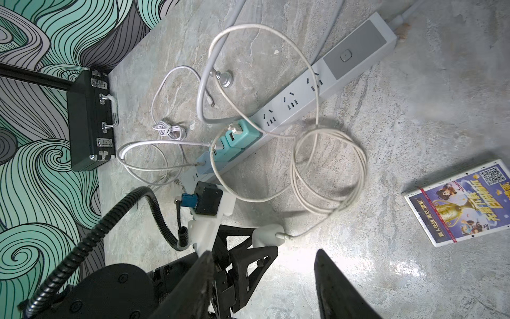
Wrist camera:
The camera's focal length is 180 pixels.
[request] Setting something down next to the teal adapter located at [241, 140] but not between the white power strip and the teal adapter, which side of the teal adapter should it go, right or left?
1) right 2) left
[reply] 2
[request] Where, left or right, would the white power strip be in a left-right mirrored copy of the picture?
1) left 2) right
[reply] 1
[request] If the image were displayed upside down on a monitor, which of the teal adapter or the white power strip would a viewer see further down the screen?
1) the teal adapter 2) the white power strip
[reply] 2
